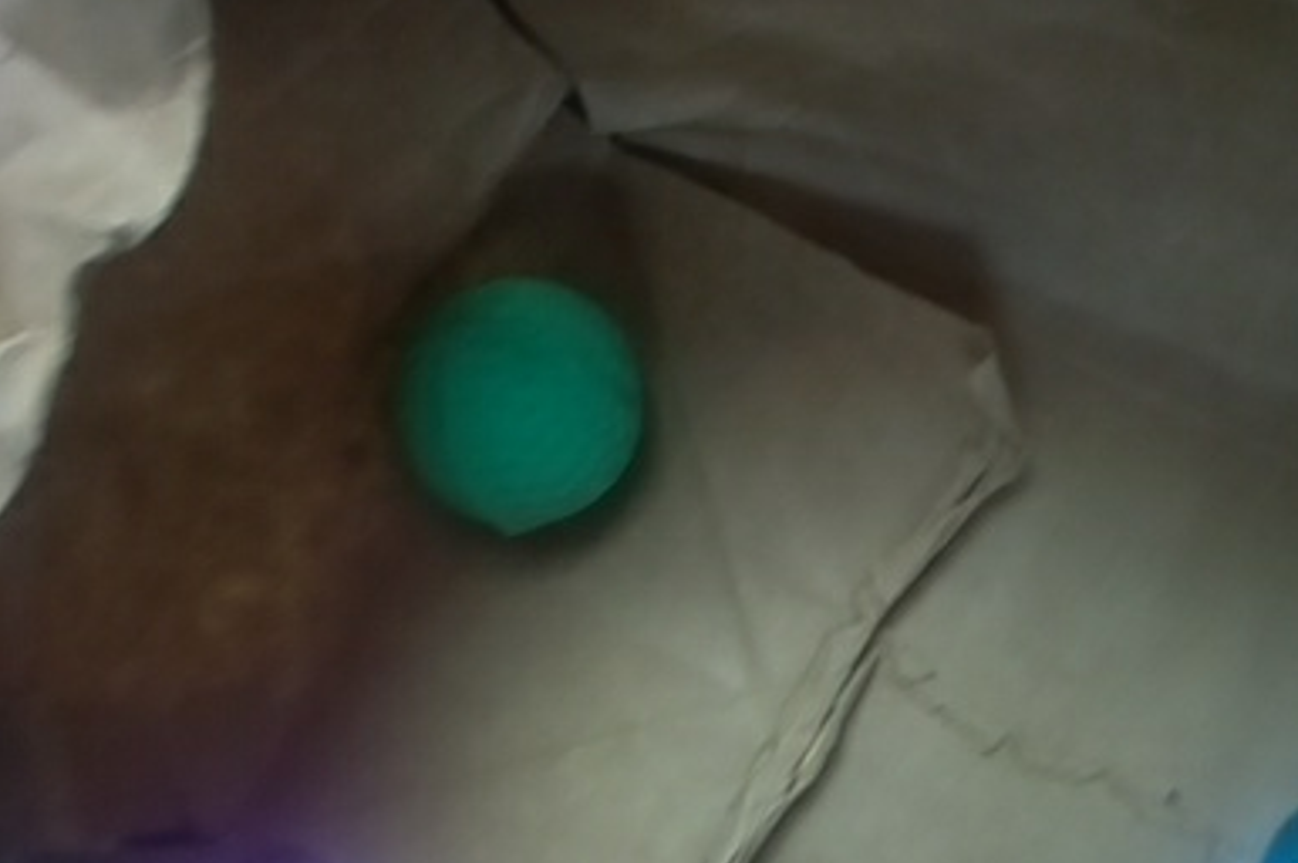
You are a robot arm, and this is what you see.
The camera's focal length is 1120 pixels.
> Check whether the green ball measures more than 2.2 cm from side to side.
yes
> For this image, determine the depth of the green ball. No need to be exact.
Roughly 19 cm.
